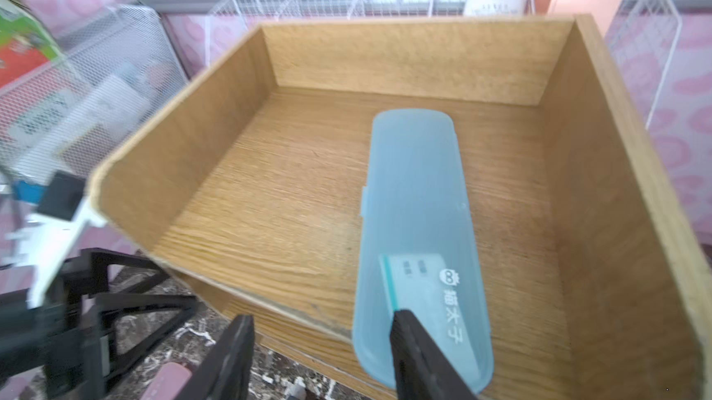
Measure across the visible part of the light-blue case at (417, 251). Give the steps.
Real size ~ 7.5 cm
Opposite edges: (360, 251), (477, 251)
Size in the image = 477 - 360 = 117 px
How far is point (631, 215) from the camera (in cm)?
12.6
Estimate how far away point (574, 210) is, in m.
0.17
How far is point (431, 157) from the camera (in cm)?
23.5
